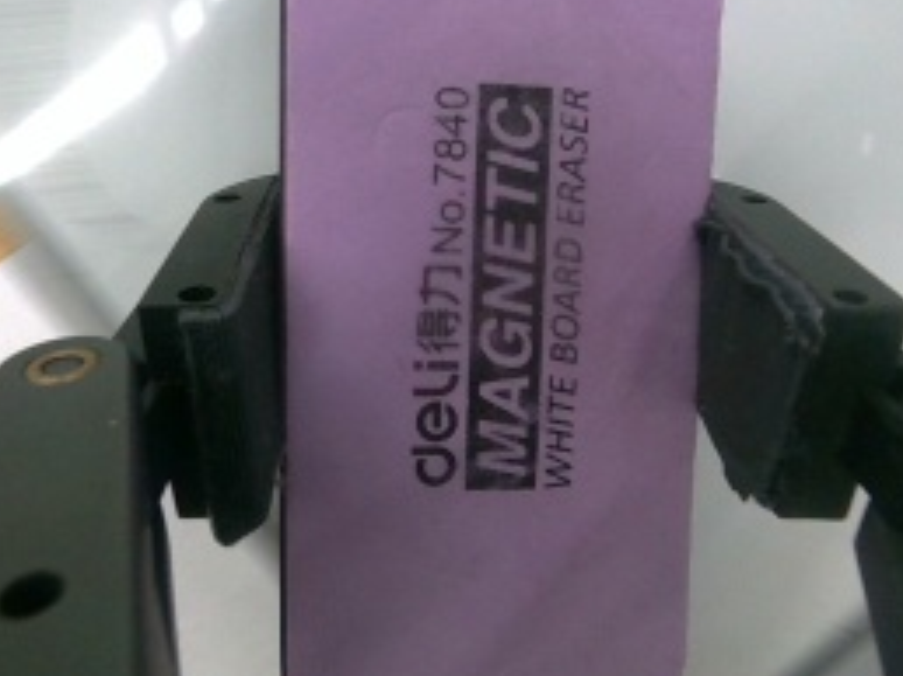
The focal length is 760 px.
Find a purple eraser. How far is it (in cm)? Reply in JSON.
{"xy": [502, 12], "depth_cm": 9.2}
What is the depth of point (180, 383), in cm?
7.8
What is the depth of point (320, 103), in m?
0.091
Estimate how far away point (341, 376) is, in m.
0.095
